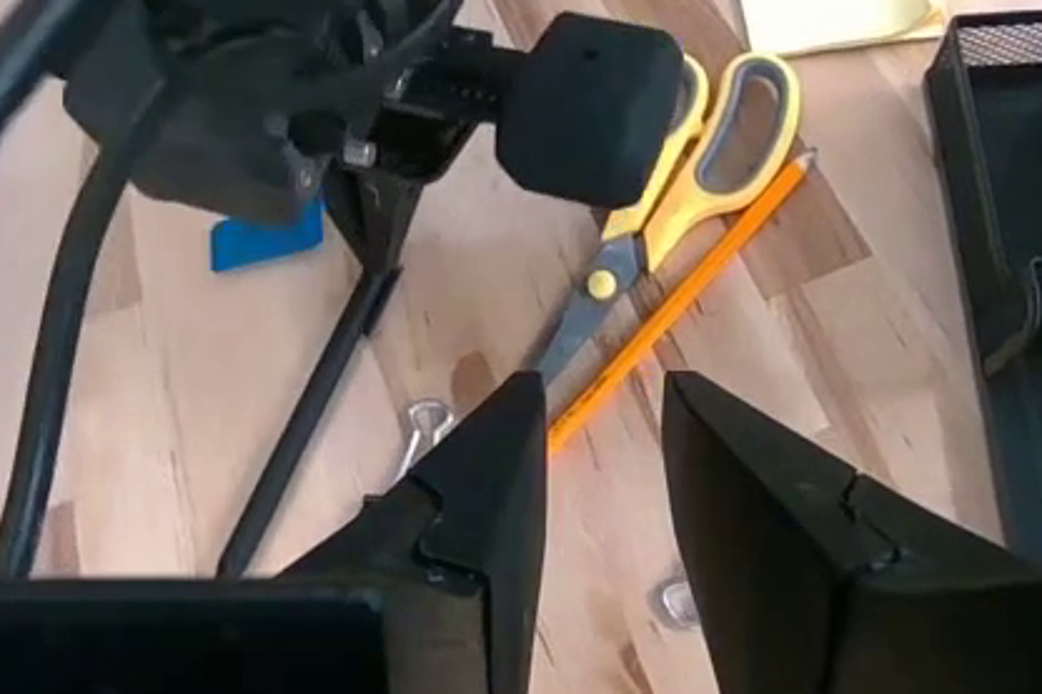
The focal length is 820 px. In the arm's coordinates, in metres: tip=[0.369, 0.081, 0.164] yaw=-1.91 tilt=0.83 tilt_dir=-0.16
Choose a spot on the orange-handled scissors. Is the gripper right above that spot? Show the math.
Orange-handled scissors: at (642, 231)
Spot straight below the gripper: (676, 550)
Error right in the picture ≈ -0.004 m
Error up in the picture ≈ 0.111 m
Picture right, in the arm's axes = (cos(yaw), sin(yaw)) = (cos(-1.91), sin(-1.91)) = (-0.333, -0.943)
Picture up, in the arm's axes = (-sin(yaw), cos(yaw)) = (0.943, -0.333)
Move = error right × picture right + error up × picture up = -0.004 × (-0.333, -0.943) + 0.111 × (0.943, -0.333) = (0.106, -0.033) m
New position = tip + move = (0.369, 0.081) + (0.106, -0.033) = (0.475, 0.048) m
Length of the move = √(0.106² + (-0.033)²) = 0.111 m
Lined up (within 0.02 m)? 0.111 ≥ 0.02, so no
